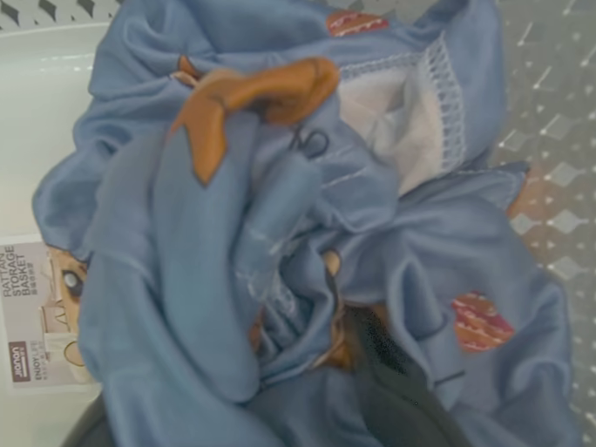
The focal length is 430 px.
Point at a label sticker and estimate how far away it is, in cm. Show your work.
Location: (35, 269)
Endpoints: (32, 236), (50, 391)
Span in pixels = √((50 - 32)² + (391 - 236)²) = 156 px
True span ≈ 5.9 cm
Distance = focal length × true span / span in pixels = 430 × 5.9 / 156 = 16.3 cm
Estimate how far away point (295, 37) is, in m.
0.126
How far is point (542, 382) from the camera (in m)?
0.107
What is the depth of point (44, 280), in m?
0.158
